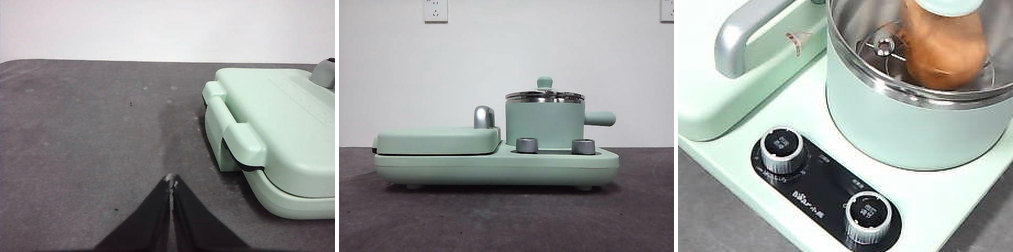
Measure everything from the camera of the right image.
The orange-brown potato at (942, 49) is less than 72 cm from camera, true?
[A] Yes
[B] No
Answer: A
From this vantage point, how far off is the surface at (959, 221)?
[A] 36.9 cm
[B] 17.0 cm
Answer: A
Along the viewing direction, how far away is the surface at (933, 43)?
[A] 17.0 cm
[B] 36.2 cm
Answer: B
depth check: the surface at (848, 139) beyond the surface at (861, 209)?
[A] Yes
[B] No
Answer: A
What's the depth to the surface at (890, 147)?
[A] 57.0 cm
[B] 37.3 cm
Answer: B
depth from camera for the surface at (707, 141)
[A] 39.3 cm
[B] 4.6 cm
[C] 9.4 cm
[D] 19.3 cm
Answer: A
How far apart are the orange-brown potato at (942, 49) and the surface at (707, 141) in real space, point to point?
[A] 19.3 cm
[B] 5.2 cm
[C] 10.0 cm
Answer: A
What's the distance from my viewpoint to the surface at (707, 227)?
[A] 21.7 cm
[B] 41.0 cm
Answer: B
